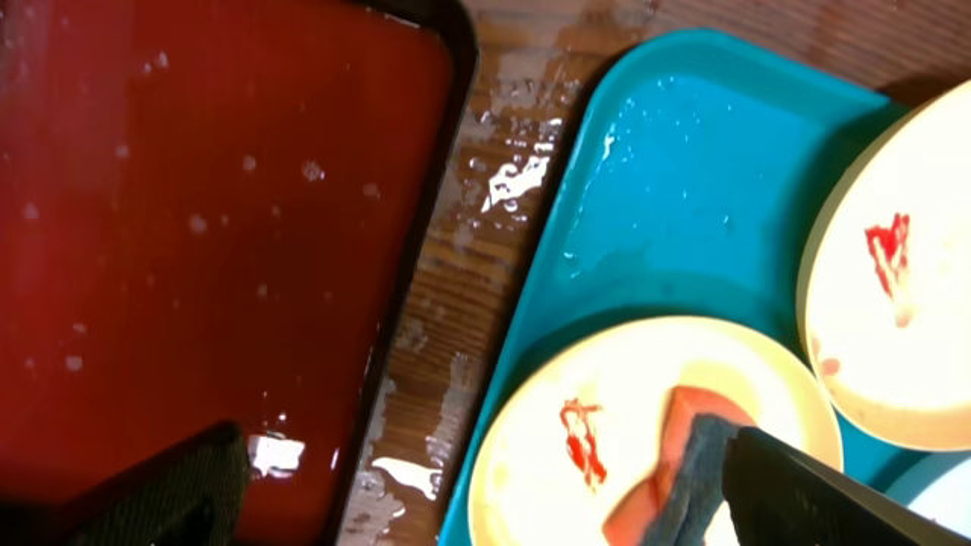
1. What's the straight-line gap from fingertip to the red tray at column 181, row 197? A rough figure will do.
0.18 m
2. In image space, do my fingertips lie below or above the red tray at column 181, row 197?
below
